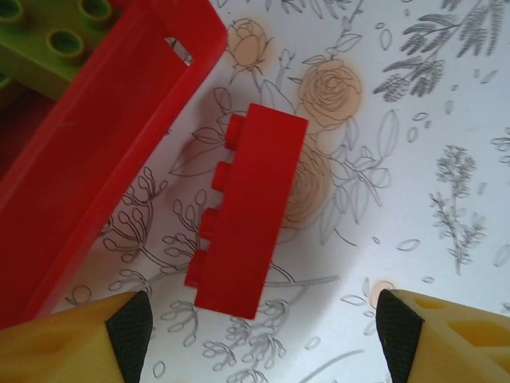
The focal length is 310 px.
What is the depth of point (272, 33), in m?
0.126
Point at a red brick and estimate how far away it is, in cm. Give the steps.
Location: (247, 211)
Edges: (216, 311), (273, 109)
Span in the image = √((273 − 216)² + (311 − 109)²) = 210 px
Real span ≈ 6.3 cm
Distance = focal length × real span ÷ span in the image = 310 × 6.3 ÷ 210 = 9.3 cm
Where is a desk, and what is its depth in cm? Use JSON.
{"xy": [446, 120], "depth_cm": 13.5}
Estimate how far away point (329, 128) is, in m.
0.129
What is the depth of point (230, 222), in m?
0.093
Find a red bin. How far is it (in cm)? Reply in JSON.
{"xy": [96, 167], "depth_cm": 8.3}
